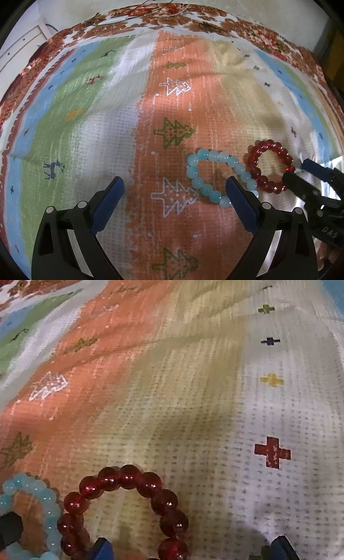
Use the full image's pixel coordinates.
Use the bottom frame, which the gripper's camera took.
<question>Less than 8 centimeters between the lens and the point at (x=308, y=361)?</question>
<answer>no</answer>
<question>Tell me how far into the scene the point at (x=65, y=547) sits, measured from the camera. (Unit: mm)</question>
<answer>about 124 millimeters</answer>
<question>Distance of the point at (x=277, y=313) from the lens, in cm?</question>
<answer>about 23.9 centimeters</answer>
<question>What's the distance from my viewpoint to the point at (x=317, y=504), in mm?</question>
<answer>about 111 millimeters</answer>
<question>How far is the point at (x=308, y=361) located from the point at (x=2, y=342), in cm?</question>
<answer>about 43.2 centimeters</answer>
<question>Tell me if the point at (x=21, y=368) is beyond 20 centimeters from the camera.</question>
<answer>yes</answer>
